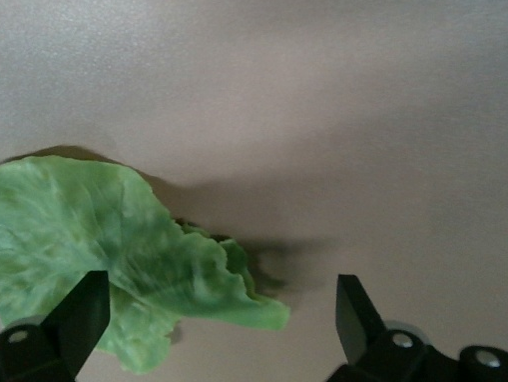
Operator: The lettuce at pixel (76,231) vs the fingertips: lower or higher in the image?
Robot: Higher.
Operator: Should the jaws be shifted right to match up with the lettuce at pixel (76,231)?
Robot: No.
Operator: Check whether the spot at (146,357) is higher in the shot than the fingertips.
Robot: No.
